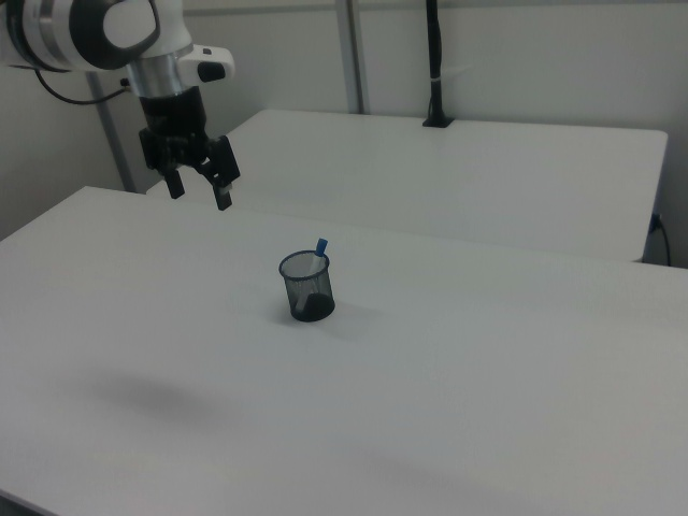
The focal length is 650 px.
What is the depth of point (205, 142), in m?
0.834
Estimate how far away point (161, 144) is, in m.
0.877
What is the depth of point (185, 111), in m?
0.811
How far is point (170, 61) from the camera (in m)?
0.769
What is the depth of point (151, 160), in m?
0.908
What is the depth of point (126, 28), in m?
0.685
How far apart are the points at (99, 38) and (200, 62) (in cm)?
14.1
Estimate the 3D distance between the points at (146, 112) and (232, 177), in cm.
13.3
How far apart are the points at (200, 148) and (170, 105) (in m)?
0.067
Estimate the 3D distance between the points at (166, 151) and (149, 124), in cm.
4.9
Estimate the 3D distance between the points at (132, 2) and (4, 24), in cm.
14.1
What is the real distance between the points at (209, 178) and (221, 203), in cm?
4.0
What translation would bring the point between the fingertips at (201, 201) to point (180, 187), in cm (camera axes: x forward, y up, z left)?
1.9, 2.2, 3.5
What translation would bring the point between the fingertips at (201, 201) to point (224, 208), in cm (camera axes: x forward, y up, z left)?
-3.1, -1.1, -3.7
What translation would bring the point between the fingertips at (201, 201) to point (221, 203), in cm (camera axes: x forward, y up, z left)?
-3.6, -0.6, -3.5
